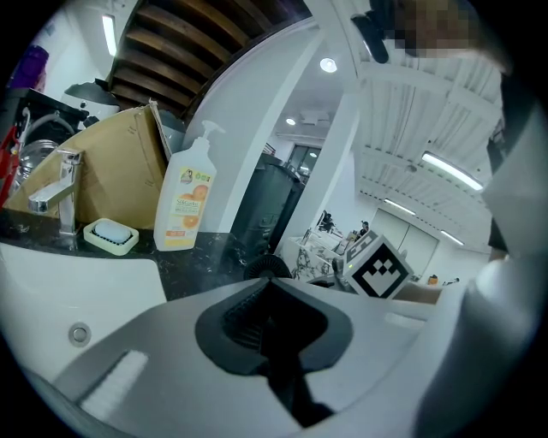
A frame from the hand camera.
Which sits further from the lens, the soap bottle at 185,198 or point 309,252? point 309,252
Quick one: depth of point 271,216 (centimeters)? 115.3 centimeters
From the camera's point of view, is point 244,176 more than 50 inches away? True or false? false
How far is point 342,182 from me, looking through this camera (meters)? 5.075 meters
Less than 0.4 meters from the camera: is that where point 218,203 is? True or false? false
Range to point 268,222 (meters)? 1.164 meters
